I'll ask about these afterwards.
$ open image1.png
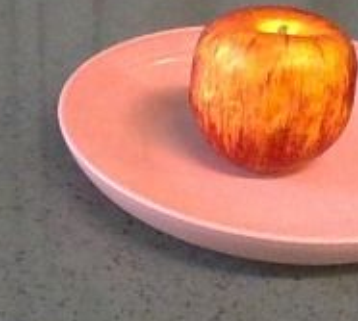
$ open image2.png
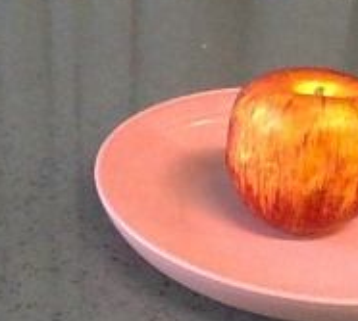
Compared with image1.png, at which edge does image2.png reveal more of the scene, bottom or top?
top
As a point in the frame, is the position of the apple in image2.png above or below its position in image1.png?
below
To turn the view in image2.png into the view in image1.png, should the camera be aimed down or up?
down
